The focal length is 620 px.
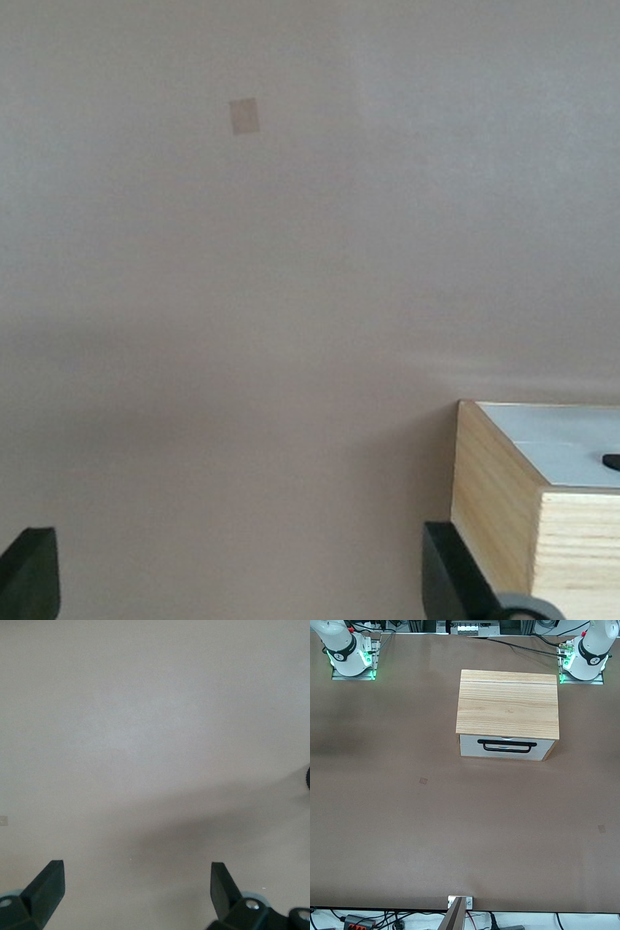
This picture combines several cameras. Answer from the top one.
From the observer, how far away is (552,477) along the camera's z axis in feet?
1.415

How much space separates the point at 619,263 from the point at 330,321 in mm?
268

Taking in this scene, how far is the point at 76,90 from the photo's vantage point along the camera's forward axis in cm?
53.7

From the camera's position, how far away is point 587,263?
571 millimetres

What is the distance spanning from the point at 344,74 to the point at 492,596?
497 millimetres

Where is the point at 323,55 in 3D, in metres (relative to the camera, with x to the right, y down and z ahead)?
(0.011, -0.223, 0.538)

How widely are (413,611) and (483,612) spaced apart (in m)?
0.558

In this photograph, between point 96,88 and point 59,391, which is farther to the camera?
point 59,391

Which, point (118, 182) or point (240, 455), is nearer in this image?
point (118, 182)

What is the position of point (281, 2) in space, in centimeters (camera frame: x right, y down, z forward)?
(-2.5, -26.7, 53.1)

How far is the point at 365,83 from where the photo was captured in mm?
543

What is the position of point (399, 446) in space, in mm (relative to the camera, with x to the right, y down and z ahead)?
(84, 130, 590)

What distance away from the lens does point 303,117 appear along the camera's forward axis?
0.545m

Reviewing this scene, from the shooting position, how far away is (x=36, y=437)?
1.901 feet

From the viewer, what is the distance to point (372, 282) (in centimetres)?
56.8

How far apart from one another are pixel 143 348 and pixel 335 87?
29.3 cm

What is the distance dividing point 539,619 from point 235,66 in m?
0.517

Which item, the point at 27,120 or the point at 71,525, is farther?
the point at 71,525

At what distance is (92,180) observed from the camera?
1.799ft

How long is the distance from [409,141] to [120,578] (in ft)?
1.639

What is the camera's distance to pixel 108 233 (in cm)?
55.5
